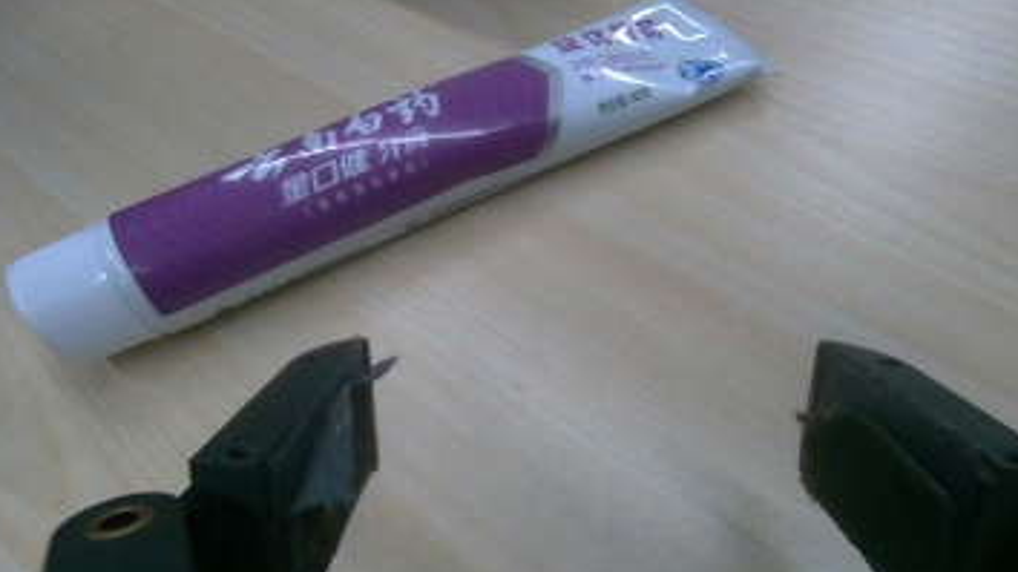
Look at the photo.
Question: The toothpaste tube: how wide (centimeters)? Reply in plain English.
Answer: Around 3.0 cm across.

